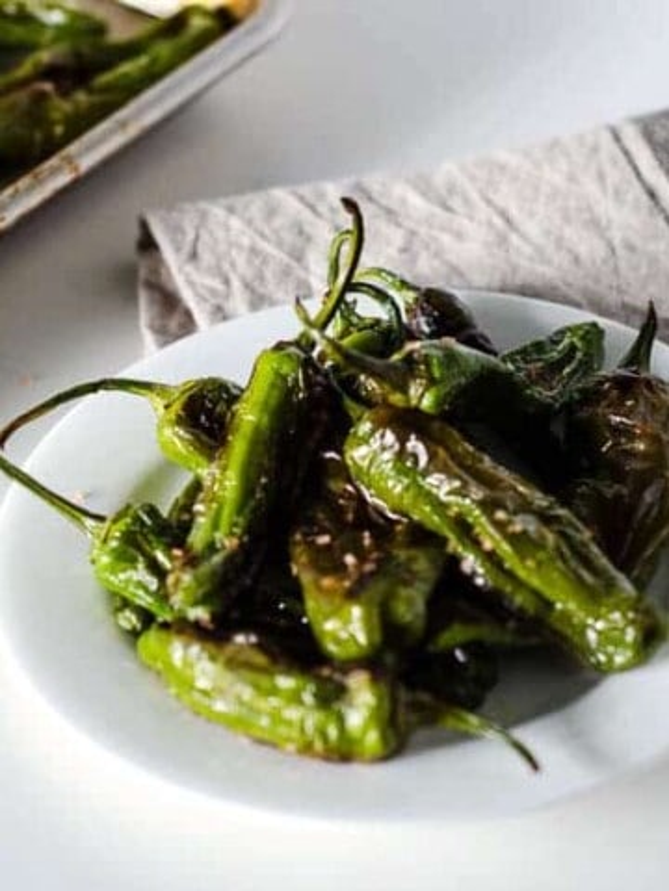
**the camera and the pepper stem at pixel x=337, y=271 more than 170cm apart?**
No

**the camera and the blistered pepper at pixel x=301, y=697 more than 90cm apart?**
No

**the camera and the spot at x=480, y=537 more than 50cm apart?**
Yes

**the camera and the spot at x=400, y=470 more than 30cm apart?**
Yes

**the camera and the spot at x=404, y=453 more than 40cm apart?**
Yes

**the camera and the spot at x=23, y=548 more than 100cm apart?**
No

